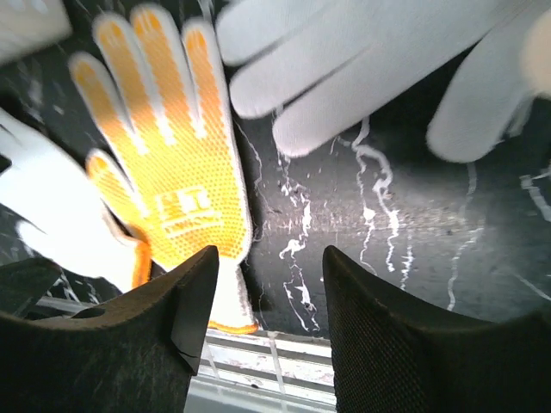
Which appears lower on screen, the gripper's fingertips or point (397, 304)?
Point (397, 304) is lower in the photo.

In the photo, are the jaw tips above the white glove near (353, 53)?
No.

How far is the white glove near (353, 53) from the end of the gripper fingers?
4.3 in from the fingertips.

